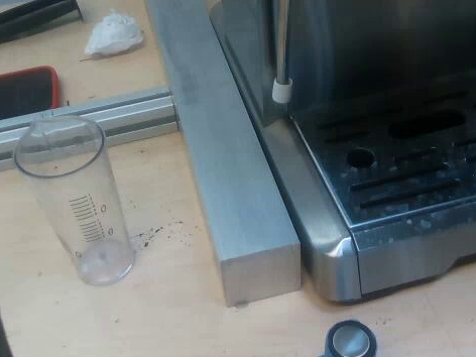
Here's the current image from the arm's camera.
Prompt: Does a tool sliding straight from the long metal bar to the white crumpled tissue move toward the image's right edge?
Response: no

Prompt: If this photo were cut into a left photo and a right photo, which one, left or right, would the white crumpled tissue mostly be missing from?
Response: right

